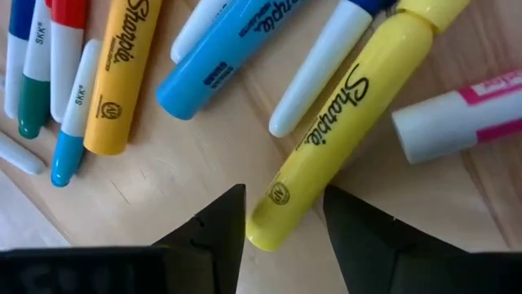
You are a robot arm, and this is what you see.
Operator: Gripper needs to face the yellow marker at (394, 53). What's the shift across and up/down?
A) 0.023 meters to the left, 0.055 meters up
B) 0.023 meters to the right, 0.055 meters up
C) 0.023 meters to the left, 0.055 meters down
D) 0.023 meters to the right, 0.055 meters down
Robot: B
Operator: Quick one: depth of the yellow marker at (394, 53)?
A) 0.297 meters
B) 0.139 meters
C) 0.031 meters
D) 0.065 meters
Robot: D
